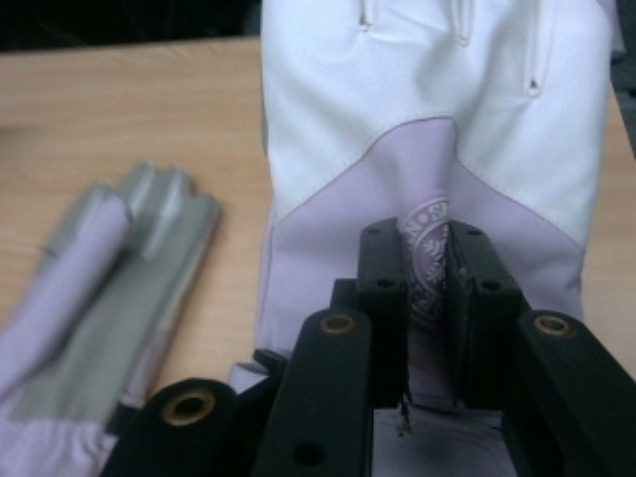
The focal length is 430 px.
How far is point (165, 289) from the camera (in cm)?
25.9
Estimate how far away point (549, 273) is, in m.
0.12
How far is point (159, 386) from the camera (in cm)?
24.4
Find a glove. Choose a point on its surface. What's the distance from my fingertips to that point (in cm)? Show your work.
Where the fingertips would meet: pixel (411, 263), depth ≈ 11.2 cm
Glove: pixel (54, 386), depth ≈ 22.1 cm
Forward = object depth - fingertip depth = 22.1 - 11.2 = 10.9 cm
Right of the fingertips ≈ -17.5 cm
Down from the fingertips ≈ 7.0 cm
Total distance = sqrt(forward^2 + right^2 + down^2) = sqrt(10.9^2 + (-17.5)^2 + 7.0^2) = 21.8 cm
